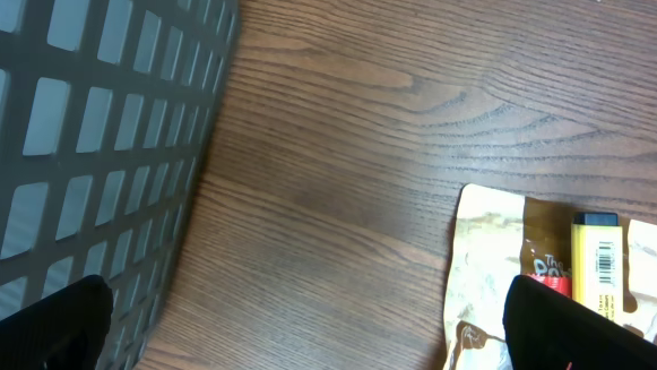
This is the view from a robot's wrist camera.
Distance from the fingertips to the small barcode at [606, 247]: 9 inches.
